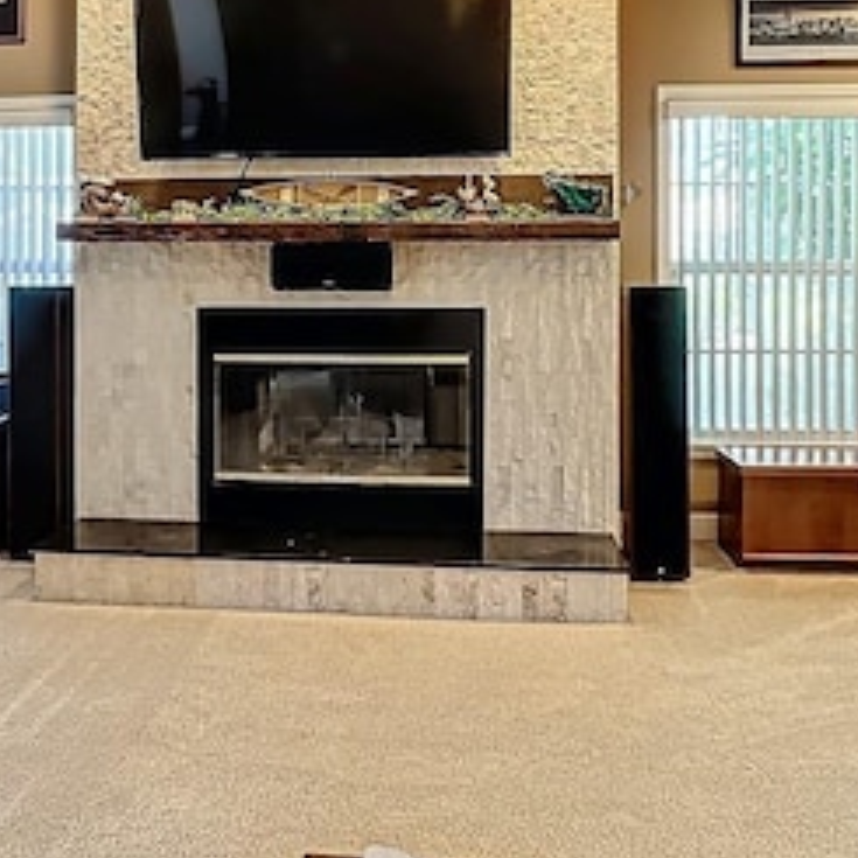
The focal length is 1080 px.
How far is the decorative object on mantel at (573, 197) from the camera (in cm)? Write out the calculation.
Edge pixels: (544, 191), (611, 191)
Actual size ≈ 26.6 cm
Size in the image = 611 - 544 = 67 px
Depth = focal length × actual size / size in the image = 1080 × 26.6 / 67 = 428.8 cm
